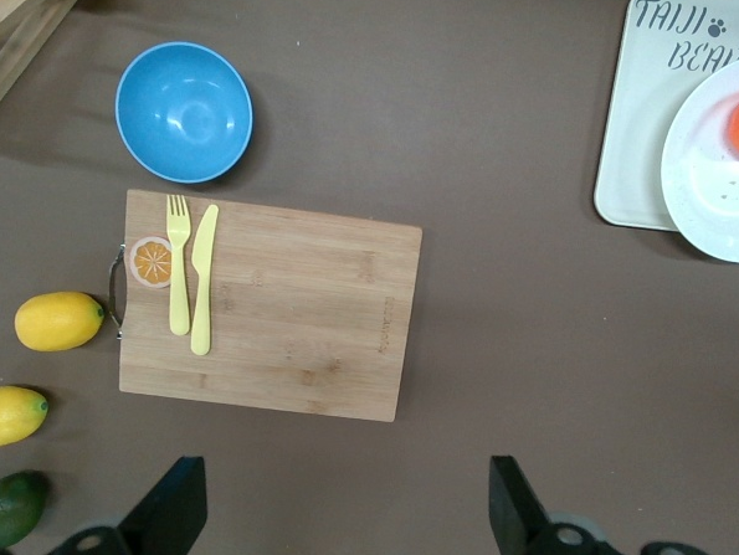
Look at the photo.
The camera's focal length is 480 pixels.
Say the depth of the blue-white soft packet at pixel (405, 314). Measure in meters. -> I don't see a blue-white soft packet.
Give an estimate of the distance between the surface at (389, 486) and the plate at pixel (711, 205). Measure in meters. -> 0.517m
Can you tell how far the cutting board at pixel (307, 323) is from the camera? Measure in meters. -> 0.558m
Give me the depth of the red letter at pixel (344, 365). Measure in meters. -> I don't see a red letter.
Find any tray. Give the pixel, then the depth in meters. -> (630, 118), 0.539m
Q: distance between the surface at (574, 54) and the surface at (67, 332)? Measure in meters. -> 0.629m
